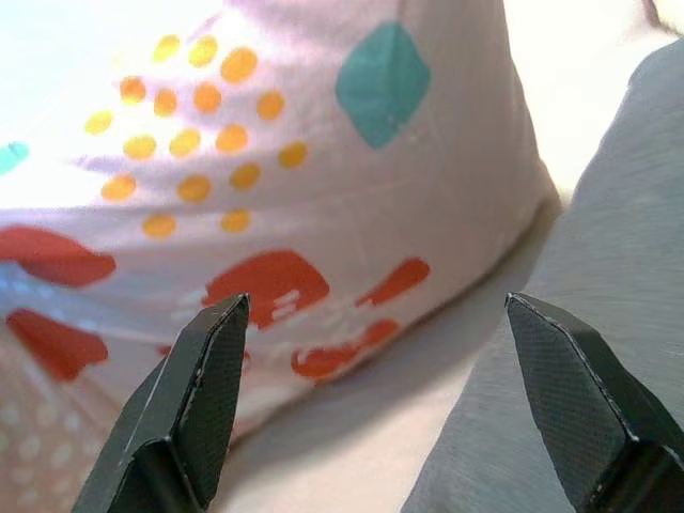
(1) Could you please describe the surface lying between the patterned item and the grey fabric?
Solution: It is a pale, cream-coloured surface that looks soft.
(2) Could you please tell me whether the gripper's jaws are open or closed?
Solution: The gripper's jaws are open.
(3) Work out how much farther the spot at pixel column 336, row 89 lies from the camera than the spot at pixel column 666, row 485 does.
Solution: roughly 174 millimeters
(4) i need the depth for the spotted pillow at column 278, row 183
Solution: roughly 256 millimeters
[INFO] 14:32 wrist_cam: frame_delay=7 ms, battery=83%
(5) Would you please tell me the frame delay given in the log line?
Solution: The frame delay given is 7 ms.
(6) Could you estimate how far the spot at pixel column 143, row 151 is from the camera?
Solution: roughly 239 millimeters
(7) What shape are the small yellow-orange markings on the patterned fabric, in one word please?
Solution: Round
